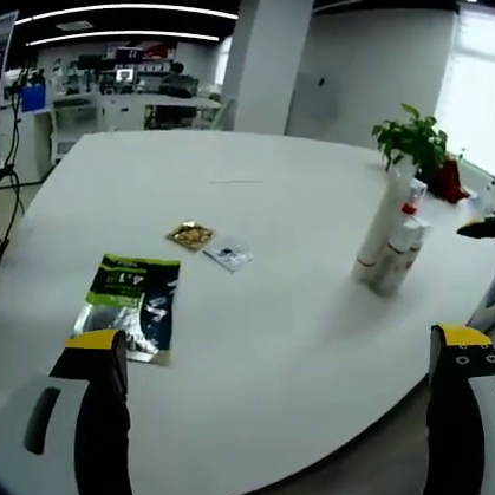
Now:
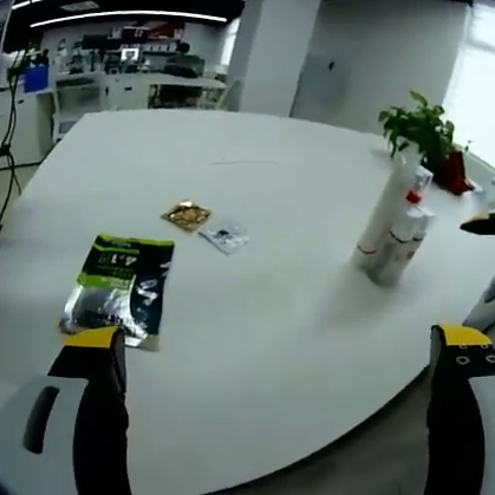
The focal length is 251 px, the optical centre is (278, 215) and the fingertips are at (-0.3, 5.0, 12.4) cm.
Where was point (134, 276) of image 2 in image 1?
[143, 294]
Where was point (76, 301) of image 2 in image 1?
[86, 319]
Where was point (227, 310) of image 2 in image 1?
[234, 325]
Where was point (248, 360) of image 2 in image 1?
[256, 373]
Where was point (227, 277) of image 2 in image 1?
[232, 294]
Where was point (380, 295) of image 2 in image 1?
[381, 306]
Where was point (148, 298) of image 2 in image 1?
[157, 315]
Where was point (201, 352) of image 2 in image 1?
[211, 366]
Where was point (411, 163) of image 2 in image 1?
[406, 176]
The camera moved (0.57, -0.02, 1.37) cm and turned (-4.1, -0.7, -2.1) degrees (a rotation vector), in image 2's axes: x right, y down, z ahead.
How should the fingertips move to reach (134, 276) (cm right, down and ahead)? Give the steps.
Match in image 1: (143, 294)
Lens distortion: noticeable, but triangulation still works here
Without the rotation = (143, 294) rotated by (4.1, 0.7, 2.1) degrees = (147, 269)
Disparity in x = 147 - 134 = 13 px
Pixels from centre = 147 - 278 = -131 px
Depth = (focal length * move right - pixels from centre * move ahead) / disparity = (251 * 0.57 - (-131) * 1.37) / 13 = (143.07 - (-179.47)) / 13 = 322.54 / 13 = 24.8 cm
Right of the camera: about -16.5 cm
Down from the camera: about 7.0 cm
Offset = (right, down, depth) - fingertips = (-16.5, 7.0, 24.8) - (-0.3, 5.0, 12.4) = (-16.2, 2.0, 12.4) cm
Between the fingers? no
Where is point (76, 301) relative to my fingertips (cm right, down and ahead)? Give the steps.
Match in image 1: (86, 319)
Lens distortion: too large to triangulate
Depth: about 19.9 cm
Right of the camera: about -22.6 cm
Down from the camera: about 9.6 cm
Offset = (right, down, depth) - fingertips = (-22.6, 9.6, 19.9) - (-0.3, 5.0, 12.4) = (-22.3, 4.6, 7.5) cm
Between the fingers? no
